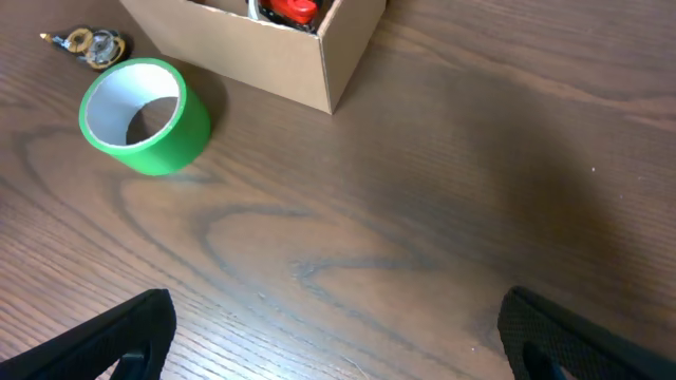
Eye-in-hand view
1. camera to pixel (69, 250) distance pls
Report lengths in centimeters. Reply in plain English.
Seen from the camera, pixel (69, 250) lies at a depth of 29.0 centimeters.
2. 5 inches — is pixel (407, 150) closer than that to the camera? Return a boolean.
false
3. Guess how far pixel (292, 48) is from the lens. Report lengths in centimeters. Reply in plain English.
Seen from the camera, pixel (292, 48) lies at a depth of 23.9 centimeters.
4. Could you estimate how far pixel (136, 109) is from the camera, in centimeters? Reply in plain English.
The z-distance from the camera to pixel (136, 109) is 32.7 centimeters.
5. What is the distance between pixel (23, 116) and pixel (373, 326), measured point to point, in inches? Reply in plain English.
The real-world distance between pixel (23, 116) and pixel (373, 326) is approximately 15.2 inches.
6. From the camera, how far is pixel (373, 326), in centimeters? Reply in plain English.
The camera is separated from pixel (373, 326) by 25.7 centimeters.
